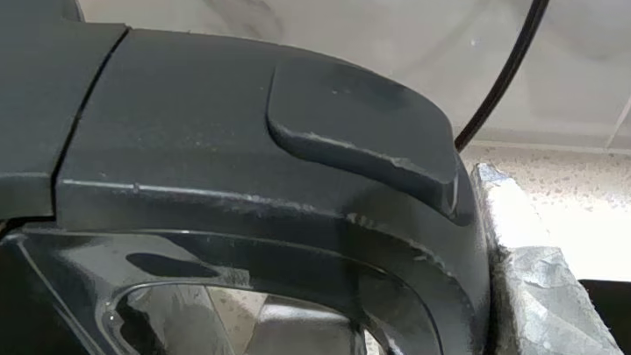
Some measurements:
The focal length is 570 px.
Say how far pixel (145, 16) is from pixel (328, 40). Use inches.
=> 3.8
What's the depth of pixel (328, 40) in this frame? Use inches.
=> 12.4
Could you check if pixel (449, 61) is closer to the camera than 30 inches?
=> yes
How far from pixel (389, 55) is pixel (600, 13)? Use inches.
=> 4.3
